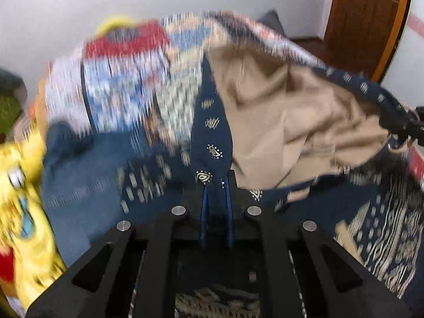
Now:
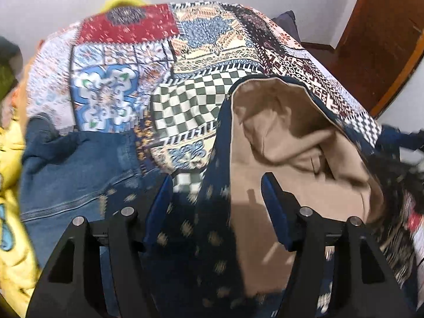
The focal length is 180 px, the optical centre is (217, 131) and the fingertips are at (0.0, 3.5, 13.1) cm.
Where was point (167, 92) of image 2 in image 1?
[166, 88]
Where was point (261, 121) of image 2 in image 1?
[234, 77]
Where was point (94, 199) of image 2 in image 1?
[112, 180]
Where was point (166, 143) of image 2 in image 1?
[170, 127]
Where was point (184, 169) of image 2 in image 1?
[185, 146]
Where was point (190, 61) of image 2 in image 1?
[182, 64]
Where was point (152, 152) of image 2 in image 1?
[159, 136]
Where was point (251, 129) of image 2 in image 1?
[229, 86]
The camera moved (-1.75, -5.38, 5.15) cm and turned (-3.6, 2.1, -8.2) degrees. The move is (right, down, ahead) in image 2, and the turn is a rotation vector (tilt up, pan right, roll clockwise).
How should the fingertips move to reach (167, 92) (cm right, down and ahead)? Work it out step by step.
In image 1: (166, 88)
Lens distortion: small
With the camera's turn undone = (166, 88) rotated by (3.6, -2.1, 8.2) degrees = (165, 68)
Disparity in y = 68 - 92 = -24 px
Pixels from centre = 68 - 131 = -63 px
Depth = (focal length · move down - pixels from centre · move ahead) / disparity = (180 · (-5.38) - (-63) · 5.15) / (-24) = (-968.4 - (-324.45)) / (-24) = -643.95 / (-24) = 26.8 cm
Right of the camera ≈ -7.8 cm
Down from the camera ≈ -6.1 cm
Offset = (right, down, depth) - fingertips = (-7.8, -6.1, 26.8) - (0.0, 3.5, 13.1) = (-7.8, -9.6, 13.7) cm
Between the fingers? no
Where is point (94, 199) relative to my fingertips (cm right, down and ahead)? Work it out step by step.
In image 1: (112, 180)
Lens distortion: too large to triangulate
Depth ≈ 19.5 cm
Right of the camera ≈ -17.3 cm
Down from the camera ≈ 9.6 cm
Offset = (right, down, depth) - fingertips = (-17.3, 9.6, 19.5) - (0.0, 3.5, 13.1) = (-17.3, 6.1, 6.4) cm
Between the fingers? no
